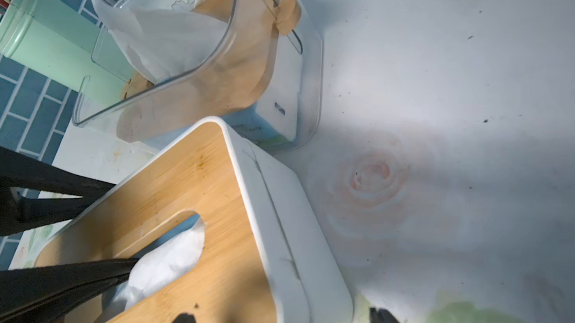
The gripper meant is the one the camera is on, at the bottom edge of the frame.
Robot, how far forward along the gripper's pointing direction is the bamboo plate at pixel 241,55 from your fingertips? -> Estimated 4.3 in.
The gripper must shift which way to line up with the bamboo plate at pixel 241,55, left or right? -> Looks like left.
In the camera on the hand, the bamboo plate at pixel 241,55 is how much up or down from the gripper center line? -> Just 3.0 in up.
